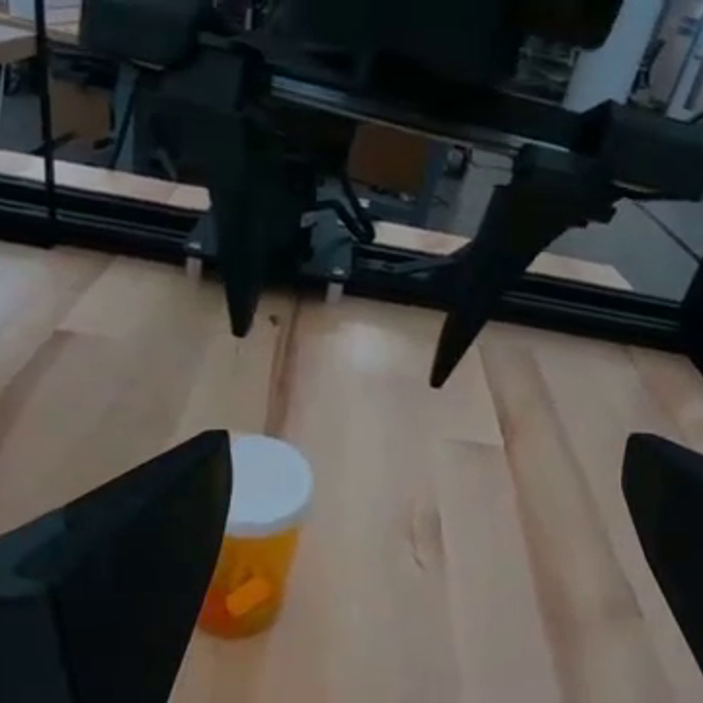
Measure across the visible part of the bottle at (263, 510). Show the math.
Actual size ≈ 7.7 cm
Opposite edges: (243, 636), (275, 438)
Size in pixels = sqrt((275 - 243)^2 + (636 - 438)^2) = 201 px
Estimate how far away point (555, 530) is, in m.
0.33
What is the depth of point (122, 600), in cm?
6.9
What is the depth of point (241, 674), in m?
0.23
